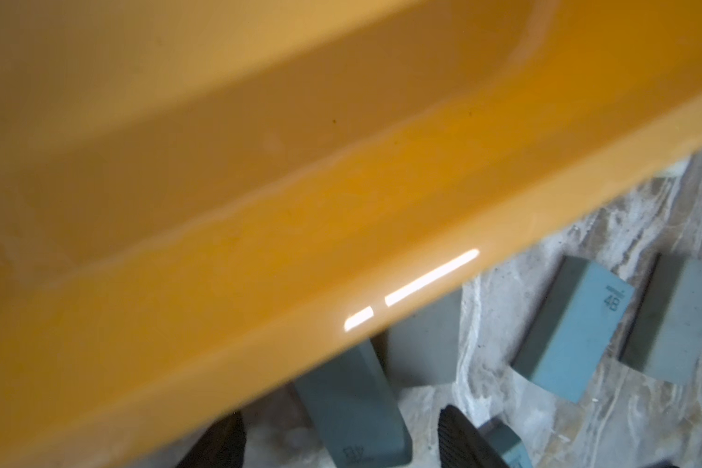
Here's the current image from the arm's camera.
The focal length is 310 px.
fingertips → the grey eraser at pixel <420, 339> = 1.3 in
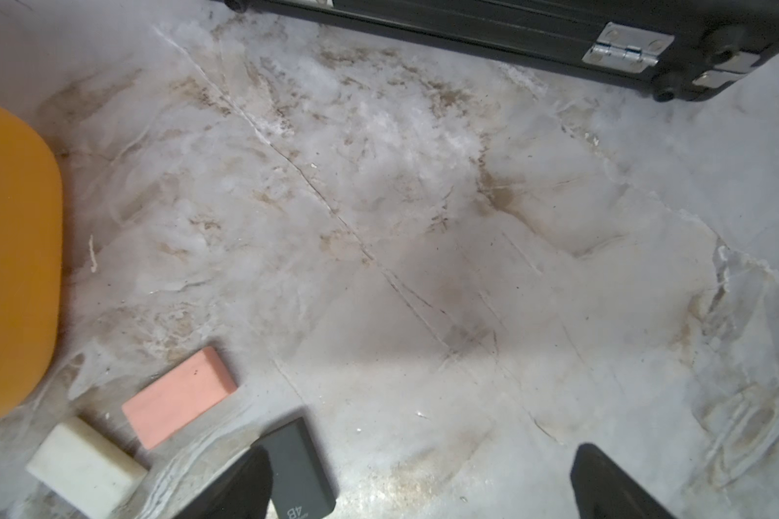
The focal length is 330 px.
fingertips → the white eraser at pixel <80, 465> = 6.8 in
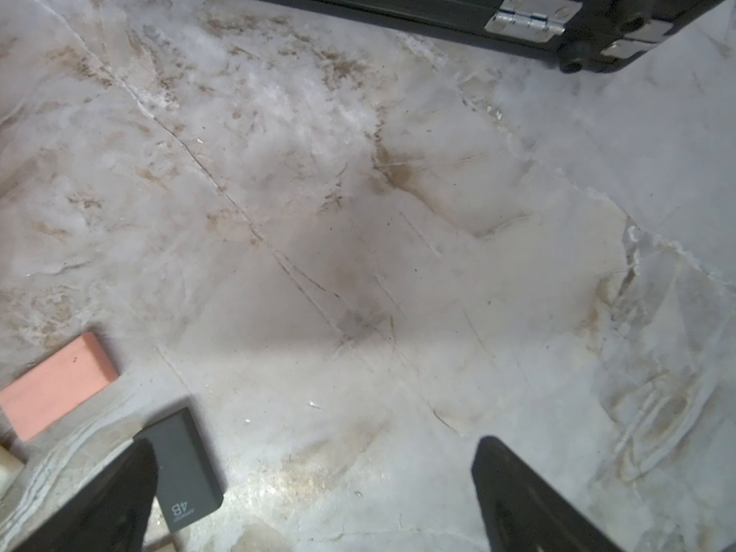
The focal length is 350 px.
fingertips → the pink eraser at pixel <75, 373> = 5.0 in
